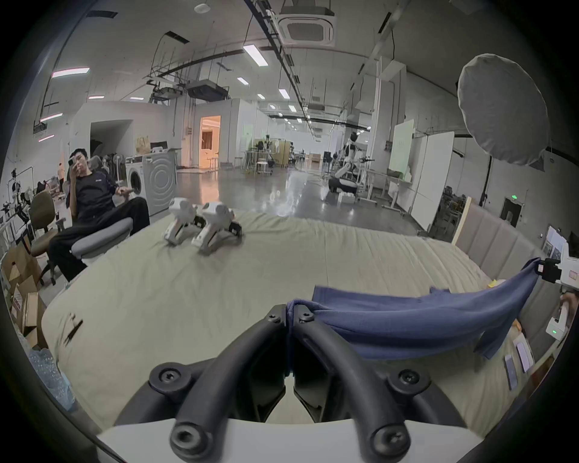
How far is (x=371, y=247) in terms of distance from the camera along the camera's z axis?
767 mm

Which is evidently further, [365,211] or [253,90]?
[253,90]

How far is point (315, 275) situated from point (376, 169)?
5566 mm

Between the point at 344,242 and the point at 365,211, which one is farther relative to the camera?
the point at 365,211

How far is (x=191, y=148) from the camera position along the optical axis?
19.454 ft

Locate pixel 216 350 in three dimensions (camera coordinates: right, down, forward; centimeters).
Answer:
(-15.7, 25.3, 28.7)

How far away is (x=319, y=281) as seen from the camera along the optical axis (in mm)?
530

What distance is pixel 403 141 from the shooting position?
3009mm

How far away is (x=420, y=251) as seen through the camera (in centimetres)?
77.0

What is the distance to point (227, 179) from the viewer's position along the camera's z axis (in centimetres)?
459.7

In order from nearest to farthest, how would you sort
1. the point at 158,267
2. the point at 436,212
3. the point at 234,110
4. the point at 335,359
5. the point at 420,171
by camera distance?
the point at 335,359 → the point at 158,267 → the point at 436,212 → the point at 420,171 → the point at 234,110

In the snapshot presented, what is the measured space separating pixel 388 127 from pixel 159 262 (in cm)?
642.7

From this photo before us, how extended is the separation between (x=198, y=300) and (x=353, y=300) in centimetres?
43.8

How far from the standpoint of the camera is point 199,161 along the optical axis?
6.023 metres

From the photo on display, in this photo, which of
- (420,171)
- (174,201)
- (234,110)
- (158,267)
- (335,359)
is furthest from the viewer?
(234,110)

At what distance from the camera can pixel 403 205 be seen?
10.969 feet

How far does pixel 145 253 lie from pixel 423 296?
1079 millimetres

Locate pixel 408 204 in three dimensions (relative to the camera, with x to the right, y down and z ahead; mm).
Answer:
(2565, -593, 3101)

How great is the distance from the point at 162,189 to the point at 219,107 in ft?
18.738

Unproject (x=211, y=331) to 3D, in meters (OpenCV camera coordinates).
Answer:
(-0.183, 0.231, 0.327)

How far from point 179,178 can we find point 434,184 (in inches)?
253.42

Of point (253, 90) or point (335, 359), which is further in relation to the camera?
point (253, 90)

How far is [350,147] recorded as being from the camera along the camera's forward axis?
341.1 cm
